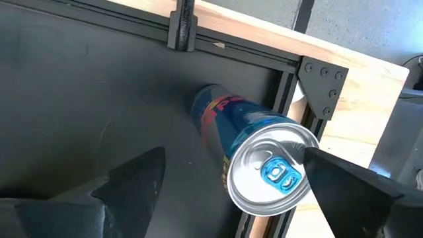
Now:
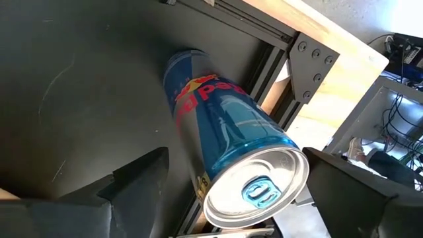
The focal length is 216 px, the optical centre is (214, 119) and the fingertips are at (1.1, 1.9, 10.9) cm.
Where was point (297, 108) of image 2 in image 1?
[321, 126]
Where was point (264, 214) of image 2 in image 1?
[291, 202]
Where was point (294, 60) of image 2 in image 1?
[304, 80]
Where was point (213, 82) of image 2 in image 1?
[227, 98]
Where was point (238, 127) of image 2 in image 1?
[247, 118]
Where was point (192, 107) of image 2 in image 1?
[212, 118]
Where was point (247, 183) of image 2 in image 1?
[263, 162]
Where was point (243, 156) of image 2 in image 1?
[251, 133]
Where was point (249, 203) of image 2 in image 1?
[272, 187]
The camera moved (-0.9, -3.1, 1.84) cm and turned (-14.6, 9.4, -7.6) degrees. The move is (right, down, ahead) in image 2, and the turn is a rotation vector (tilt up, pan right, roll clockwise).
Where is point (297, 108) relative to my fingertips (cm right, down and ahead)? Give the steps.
Same point in image 1: (321, 126)
Lens distortion: small
Corrected for the turn = (321, 126) rotated by (14.6, -9.4, 7.6) degrees = (283, 83)
Disparity in y = 83 - 108 = -25 px
Pixels from centre = 83 - 119 = -36 px
Depth = (focal length * move down - pixels from centre * move ahead) / disparity = (216 * (-3.1) - (-36) * 1.84) / (-25) = (-669.6 - (-66.24)) / (-25) = -603.36 / (-25) = 24.1 cm
Right of the camera = (x - centre x) * depth / focal length = (297 - 214) * 24.1 / 216 = 9.3 cm
Down from the camera = (y - centre y) * depth / focal length = (108 - 119) * 24.1 / 216 = -1.2 cm
From the fingertips = (right, down, depth) - fingertips = (9.3, -1.2, 24.1) - (1.1, 1.9, 10.9) = (8.2, -3.1, 13.2) cm
Between the fingers? no
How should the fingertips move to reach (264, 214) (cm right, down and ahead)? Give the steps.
Same point in image 1: (291, 202)
Lens distortion: small
Corrected for the turn = (291, 202) rotated by (14.6, -9.4, 7.6) degrees = (242, 148)
Disparity in y = 148 - 214 = -66 px
Pixels from centre = 148 - 119 = 29 px
Depth = (focal length * move down - pixels from centre * move ahead) / disparity = (216 * (-3.1) - 29 * 1.84) / (-66) = (-669.6 - 53.36) / (-66) = -722.96 / (-66) = 11.0 cm
Right of the camera = (x - centre x) * depth / focal length = (264 - 214) * 11.0 / 216 = 2.5 cm
Down from the camera = (y - centre y) * depth / focal length = (214 - 119) * 11.0 / 216 = 4.8 cm
From the fingertips = (right, down, depth) - fingertips = (2.5, 4.8, 11.0) - (1.1, 1.9, 10.9) = (1.4, 2.9, 0.1) cm
Between the fingers? no
